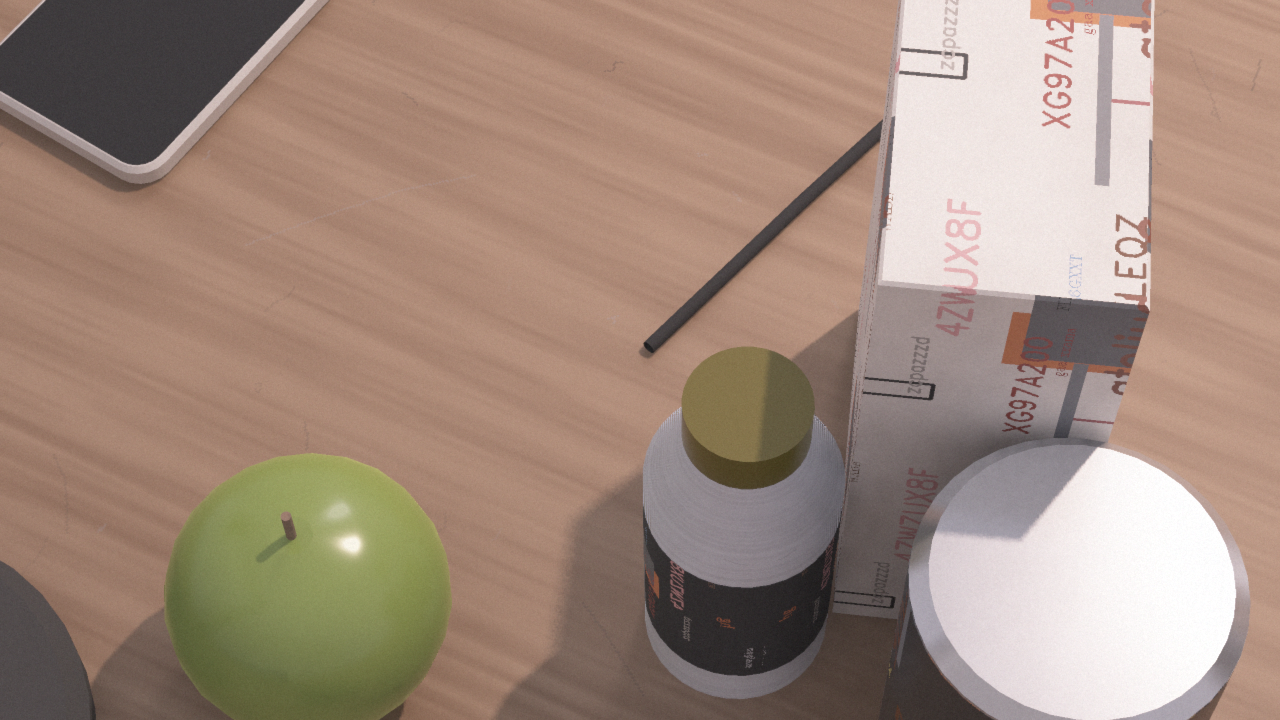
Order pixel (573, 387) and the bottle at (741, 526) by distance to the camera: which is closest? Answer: The bottle at (741, 526) is closest.
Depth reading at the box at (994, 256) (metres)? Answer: About 0.507 m.
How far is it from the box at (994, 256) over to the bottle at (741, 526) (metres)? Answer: It comes to 0.093 m.
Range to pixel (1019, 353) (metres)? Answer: 0.521 m.
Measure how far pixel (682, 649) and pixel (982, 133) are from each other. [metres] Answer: I get 0.165 m.
